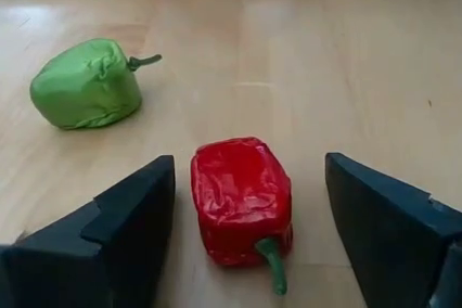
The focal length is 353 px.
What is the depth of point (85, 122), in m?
0.13
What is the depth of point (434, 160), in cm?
10.9
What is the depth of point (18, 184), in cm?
11.2
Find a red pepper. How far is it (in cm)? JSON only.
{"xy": [241, 198], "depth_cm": 8.6}
